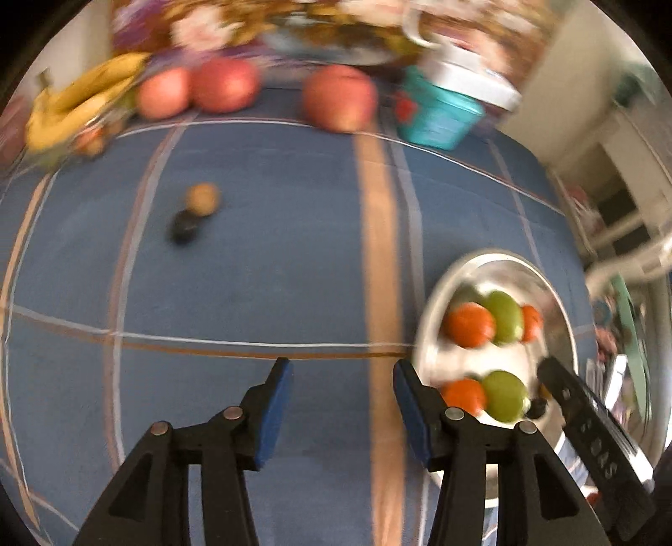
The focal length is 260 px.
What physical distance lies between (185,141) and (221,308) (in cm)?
18.3

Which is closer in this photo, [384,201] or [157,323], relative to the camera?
[157,323]

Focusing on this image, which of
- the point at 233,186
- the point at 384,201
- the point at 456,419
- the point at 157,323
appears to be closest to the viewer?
the point at 456,419

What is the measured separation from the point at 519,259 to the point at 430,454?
0.743ft

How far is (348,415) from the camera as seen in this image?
165 mm

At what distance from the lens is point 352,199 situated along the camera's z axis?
209mm

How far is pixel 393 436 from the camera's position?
168 millimetres

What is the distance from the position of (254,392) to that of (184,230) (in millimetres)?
136

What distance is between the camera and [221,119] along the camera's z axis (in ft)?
0.692

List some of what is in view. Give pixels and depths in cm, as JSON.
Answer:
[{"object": "small brown fruit", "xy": [203, 198], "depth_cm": 16.5}, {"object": "bowl", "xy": [437, 294], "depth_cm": 17.4}]

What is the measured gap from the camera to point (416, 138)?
0.258 m

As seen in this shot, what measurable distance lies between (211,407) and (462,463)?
0.153 m

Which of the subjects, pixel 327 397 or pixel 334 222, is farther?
pixel 334 222

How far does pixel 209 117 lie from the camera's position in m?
0.209

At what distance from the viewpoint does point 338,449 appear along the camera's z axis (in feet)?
0.514

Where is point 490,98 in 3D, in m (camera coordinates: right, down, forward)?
(0.173, -0.225, 0.194)

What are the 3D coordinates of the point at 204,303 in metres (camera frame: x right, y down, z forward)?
(-0.095, 0.006, 0.164)

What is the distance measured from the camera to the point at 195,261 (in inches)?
6.67
